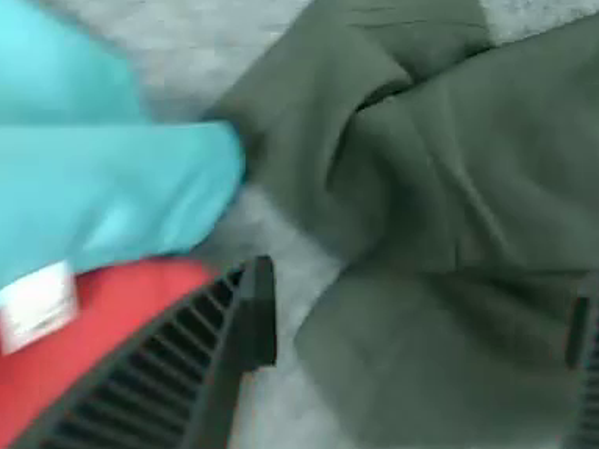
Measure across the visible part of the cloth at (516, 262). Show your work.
True size ≈ 12.5 cm
Endpoints: (514, 43), (518, 437)
Size in pixels = √((518 - 514)² + (437 - 43)²) = 394 px
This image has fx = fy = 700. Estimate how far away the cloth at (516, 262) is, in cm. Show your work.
Depth = focal length × true size / size in pixels = 700 × 12.5 / 394 = 22.2 cm
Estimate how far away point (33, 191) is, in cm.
15.1
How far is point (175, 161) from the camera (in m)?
0.182
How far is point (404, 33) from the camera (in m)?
0.238
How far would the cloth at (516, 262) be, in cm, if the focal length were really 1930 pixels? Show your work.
Depth = focal length × true size / size in pixels = 1930 × 12.5 / 394 = 61.2 cm
